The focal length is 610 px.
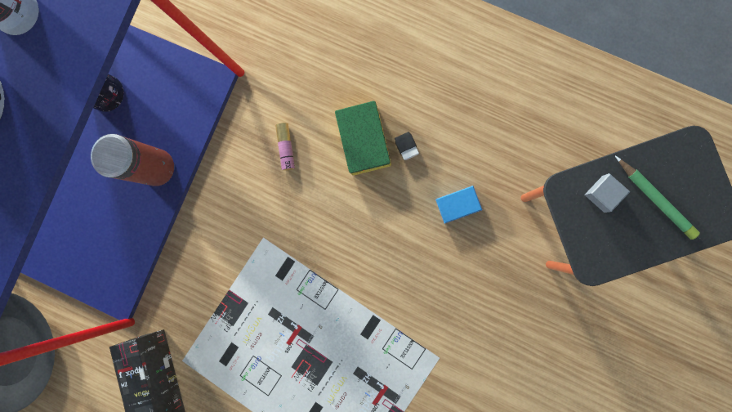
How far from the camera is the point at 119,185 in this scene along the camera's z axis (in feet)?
2.882

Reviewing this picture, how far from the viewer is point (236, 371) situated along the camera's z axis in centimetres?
86.2

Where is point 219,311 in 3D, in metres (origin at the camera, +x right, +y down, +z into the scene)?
(-0.208, 0.150, 0.869)

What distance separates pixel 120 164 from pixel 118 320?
0.867 feet

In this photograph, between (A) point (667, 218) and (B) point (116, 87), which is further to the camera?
(B) point (116, 87)

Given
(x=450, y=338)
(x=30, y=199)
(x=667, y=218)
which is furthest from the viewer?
(x=450, y=338)

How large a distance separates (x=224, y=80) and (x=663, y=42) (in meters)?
0.816

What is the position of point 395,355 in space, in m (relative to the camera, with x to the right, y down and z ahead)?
(0.041, 0.205, 0.843)

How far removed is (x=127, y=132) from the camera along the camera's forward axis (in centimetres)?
88.1

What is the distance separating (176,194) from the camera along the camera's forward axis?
870 millimetres

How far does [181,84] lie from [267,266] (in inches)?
11.35

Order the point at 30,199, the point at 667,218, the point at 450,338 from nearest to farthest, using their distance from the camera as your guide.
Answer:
the point at 30,199
the point at 667,218
the point at 450,338

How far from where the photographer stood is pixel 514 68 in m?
0.848

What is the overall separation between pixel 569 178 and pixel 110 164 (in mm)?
528

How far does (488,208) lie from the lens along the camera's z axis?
841mm

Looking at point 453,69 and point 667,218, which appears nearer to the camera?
point 667,218

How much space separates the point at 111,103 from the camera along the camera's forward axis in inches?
33.89

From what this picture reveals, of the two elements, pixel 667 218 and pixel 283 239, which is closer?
pixel 667 218

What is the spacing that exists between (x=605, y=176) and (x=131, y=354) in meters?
0.609

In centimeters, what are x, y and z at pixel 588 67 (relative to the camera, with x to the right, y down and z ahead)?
(30.5, -18.9, 83.8)

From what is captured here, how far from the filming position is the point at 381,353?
845mm

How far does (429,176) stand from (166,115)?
0.385 m

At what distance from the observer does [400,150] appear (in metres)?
0.839
